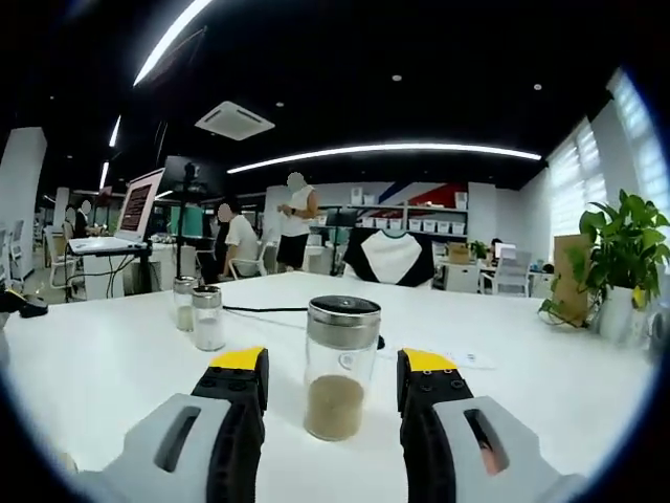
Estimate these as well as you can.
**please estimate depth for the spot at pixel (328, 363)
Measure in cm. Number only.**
13.8

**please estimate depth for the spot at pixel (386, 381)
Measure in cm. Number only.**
23.5

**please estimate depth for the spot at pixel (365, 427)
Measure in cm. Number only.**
15.7

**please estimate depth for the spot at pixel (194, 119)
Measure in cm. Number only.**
235.1

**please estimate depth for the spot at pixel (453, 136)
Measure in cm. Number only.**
283.1

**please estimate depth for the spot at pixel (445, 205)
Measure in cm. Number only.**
427.2

